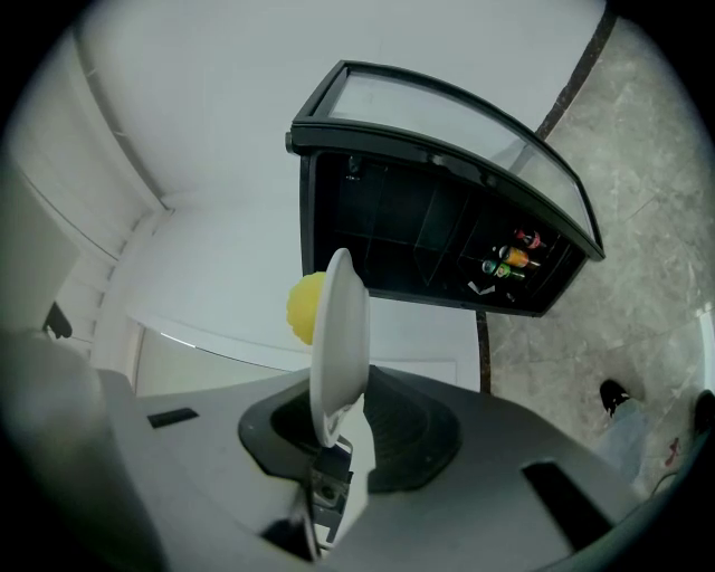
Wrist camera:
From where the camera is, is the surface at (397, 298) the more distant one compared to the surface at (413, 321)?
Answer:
No
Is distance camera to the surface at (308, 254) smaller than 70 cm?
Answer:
Yes
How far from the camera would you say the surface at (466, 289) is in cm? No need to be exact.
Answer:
54 cm
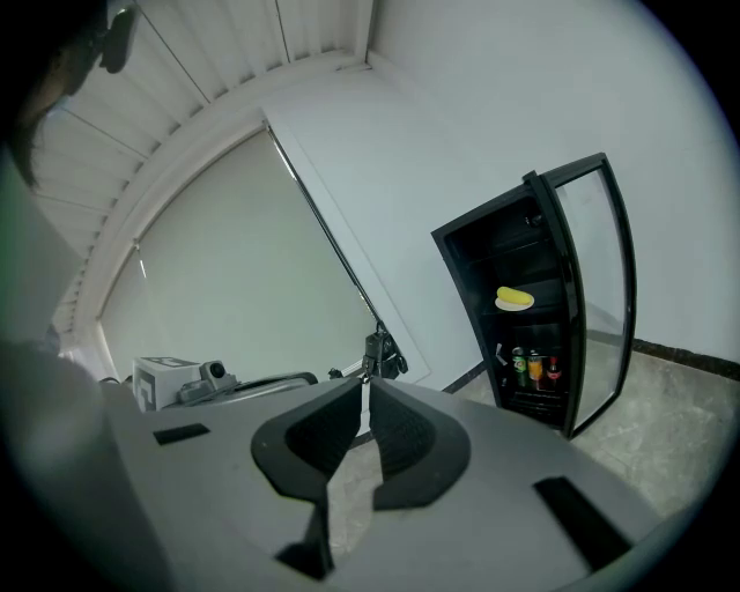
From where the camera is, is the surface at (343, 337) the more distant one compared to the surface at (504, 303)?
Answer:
Yes
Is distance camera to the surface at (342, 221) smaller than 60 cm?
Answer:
No
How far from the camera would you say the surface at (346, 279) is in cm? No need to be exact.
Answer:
108 cm
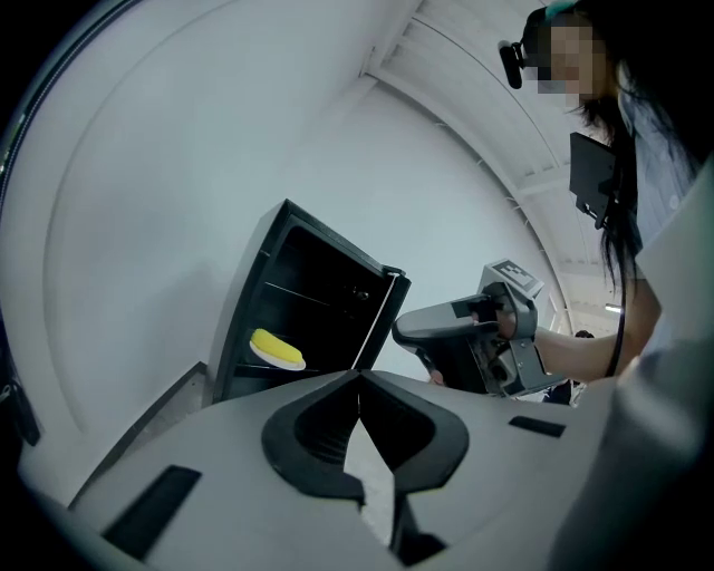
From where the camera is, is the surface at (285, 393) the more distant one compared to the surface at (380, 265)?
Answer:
No
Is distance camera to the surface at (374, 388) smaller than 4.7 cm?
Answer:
No
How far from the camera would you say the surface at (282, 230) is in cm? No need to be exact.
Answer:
30 cm
